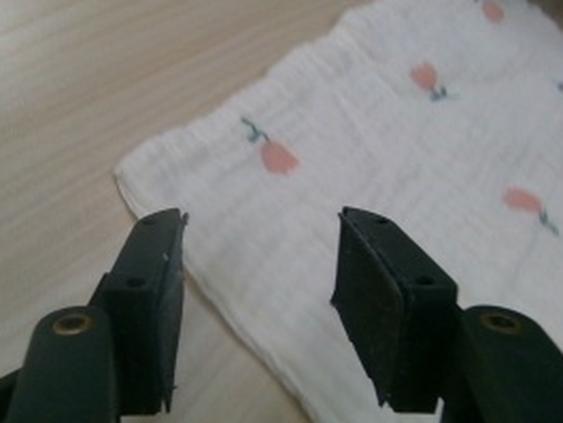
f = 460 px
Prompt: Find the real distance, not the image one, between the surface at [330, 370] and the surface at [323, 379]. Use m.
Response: 0.004 m

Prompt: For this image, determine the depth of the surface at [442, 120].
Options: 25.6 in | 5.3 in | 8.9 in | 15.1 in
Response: 8.9 in

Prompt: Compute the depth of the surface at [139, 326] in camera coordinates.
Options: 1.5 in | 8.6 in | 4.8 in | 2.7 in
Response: 2.7 in

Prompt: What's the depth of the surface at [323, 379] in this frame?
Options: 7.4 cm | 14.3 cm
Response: 14.3 cm

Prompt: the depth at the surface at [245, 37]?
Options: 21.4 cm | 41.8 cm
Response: 21.4 cm

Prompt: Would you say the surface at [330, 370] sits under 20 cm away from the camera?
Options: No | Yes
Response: Yes

